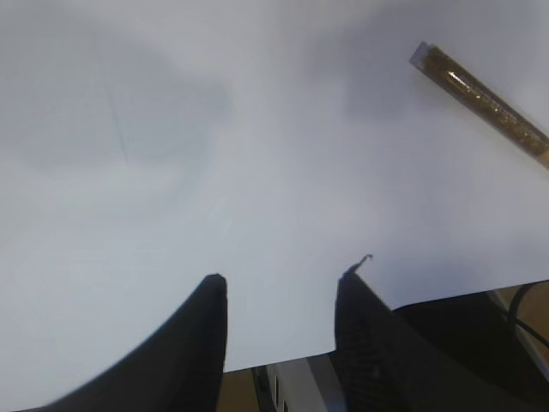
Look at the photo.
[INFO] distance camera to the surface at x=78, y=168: 24.2cm
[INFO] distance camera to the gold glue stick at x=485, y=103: 25.2cm
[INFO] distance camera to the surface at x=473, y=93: 25.0cm
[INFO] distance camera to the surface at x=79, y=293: 25.8cm
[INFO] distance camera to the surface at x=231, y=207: 25.8cm
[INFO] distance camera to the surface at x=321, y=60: 24.6cm
